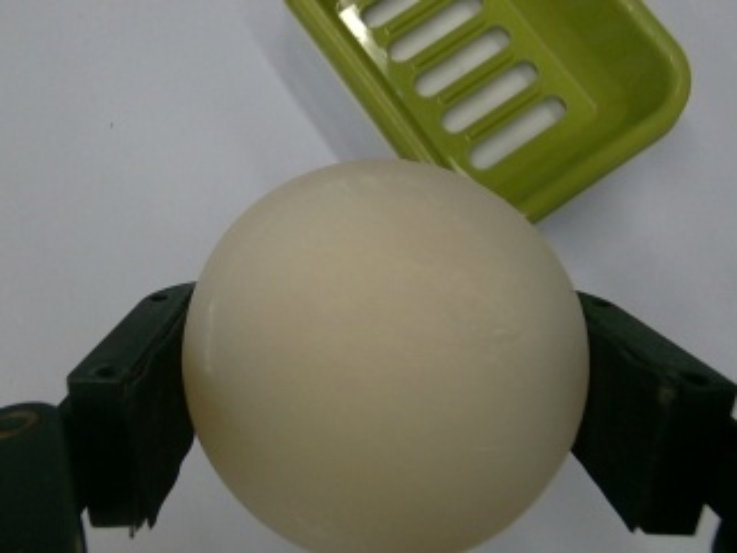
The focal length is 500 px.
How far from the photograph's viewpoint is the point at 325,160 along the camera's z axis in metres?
0.194

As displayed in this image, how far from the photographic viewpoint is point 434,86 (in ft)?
0.630

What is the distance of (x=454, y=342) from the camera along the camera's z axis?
7.2 cm

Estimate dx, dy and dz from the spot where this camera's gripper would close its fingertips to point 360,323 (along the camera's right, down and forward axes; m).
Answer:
(0.001, 0.000, -0.041)

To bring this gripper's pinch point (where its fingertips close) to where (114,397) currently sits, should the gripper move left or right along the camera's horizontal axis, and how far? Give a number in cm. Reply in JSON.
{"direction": "left", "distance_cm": 3.0}

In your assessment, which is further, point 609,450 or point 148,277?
point 148,277

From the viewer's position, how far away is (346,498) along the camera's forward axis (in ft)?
0.236

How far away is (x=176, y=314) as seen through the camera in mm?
81

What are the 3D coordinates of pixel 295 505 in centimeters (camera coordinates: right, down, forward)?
(-1.1, 3.4, 7.3)

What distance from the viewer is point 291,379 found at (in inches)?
2.81

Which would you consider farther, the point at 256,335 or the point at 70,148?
the point at 70,148

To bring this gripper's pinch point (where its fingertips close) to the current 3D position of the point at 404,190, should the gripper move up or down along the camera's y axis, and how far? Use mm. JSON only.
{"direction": "up", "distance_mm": 19}

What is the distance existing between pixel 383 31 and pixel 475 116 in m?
0.048

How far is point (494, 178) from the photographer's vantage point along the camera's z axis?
18.8cm

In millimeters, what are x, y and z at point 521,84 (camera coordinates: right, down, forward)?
(56, -71, 191)

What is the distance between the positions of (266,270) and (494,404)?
0.038 m

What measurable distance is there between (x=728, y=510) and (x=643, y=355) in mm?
21

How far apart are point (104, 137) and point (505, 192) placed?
158 mm

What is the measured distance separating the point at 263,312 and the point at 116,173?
15.4 cm

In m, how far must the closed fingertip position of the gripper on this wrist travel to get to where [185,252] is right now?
0.104

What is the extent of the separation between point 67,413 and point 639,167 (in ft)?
0.676

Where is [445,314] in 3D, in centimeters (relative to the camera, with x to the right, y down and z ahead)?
(1.1, 0.5, 7.2)

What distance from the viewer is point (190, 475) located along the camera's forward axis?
181mm

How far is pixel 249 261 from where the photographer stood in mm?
74

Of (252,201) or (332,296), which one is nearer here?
(332,296)
